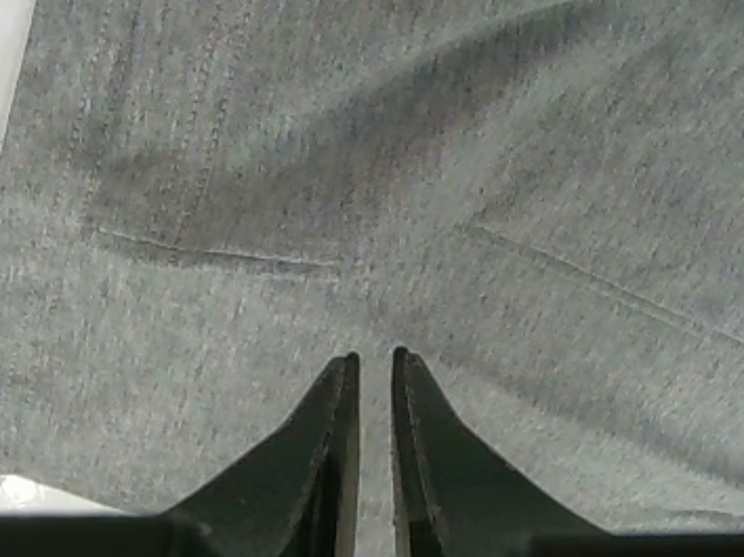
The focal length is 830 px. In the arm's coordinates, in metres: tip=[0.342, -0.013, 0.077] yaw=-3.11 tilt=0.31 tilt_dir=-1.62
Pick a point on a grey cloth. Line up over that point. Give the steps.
Grey cloth: at (610, 87)
Spot straight below the gripper: (368, 215)
Error right in the image ≈ 0.056 m
Error up in the image ≈ 0.029 m
Image right, in the arm's axes = (cos(yaw), sin(yaw)) = (cos(-3.11), sin(-3.11)) = (-1.000, -0.032)
Image up, in the arm's axes = (-sin(yaw), cos(yaw)) = (0.032, -1.000)
Move = error right × image right + error up × image up = 0.056 × (-1.000, -0.032) + 0.029 × (0.032, -1.000) = (-0.055, -0.031) m
New position = tip + move = (0.342, -0.013) + (-0.055, -0.031) = (0.287, -0.044) m
Length of the move = √((-0.055)² + (-0.031)²) = 0.063 m
Lined up to begin with (within 0.02 m)? 0.063 ≥ 0.02, so no
